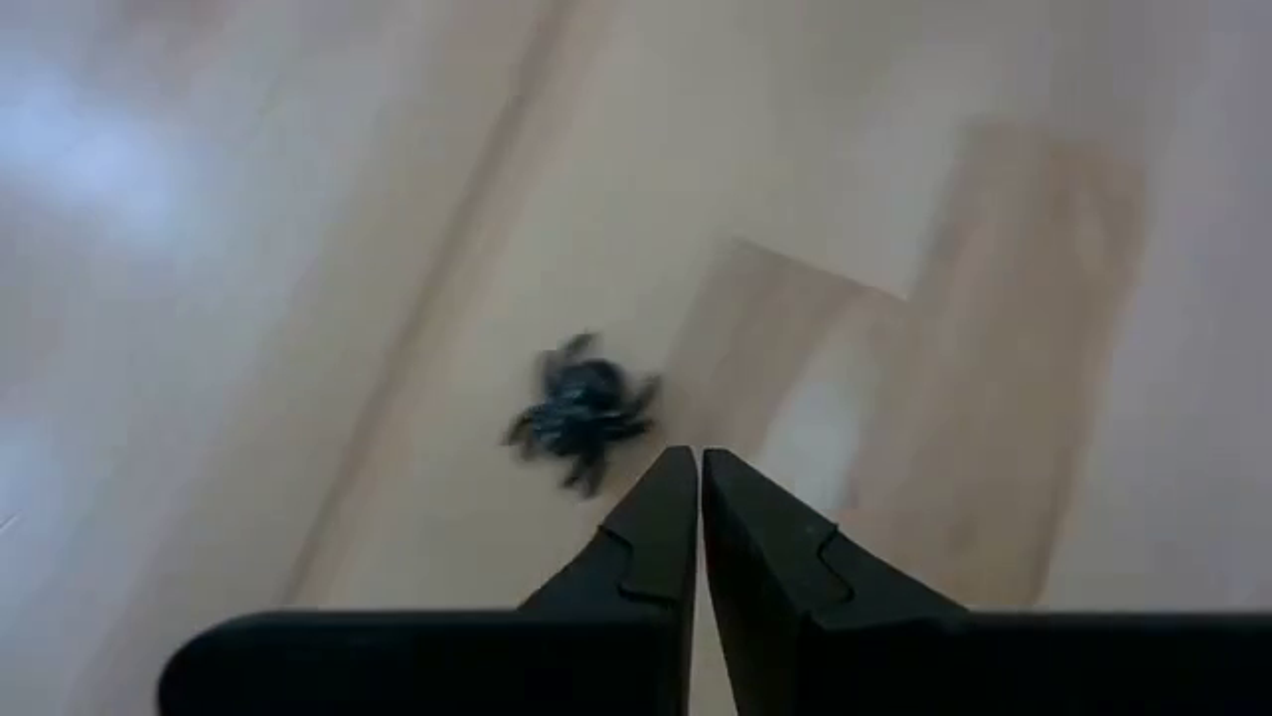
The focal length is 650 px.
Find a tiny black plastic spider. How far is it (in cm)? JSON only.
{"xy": [579, 406], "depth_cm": 13.9}
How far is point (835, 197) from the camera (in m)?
0.146
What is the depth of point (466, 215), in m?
0.149
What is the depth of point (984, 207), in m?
0.144
